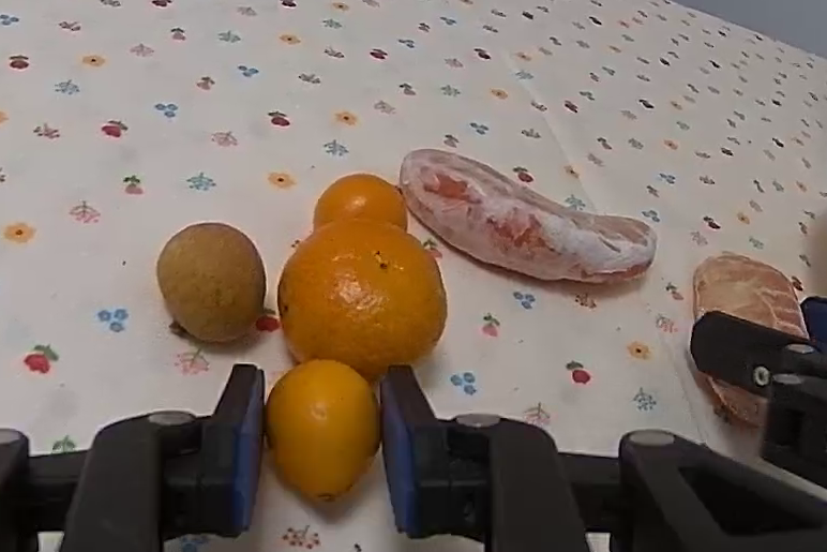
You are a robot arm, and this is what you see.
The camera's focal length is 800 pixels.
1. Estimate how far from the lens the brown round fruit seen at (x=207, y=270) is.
The camera is 17.7 centimeters from the brown round fruit seen at (x=207, y=270).
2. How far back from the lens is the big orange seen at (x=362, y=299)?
About 17.3 centimeters.
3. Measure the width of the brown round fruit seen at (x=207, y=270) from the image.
Probably around 2.5 centimeters.
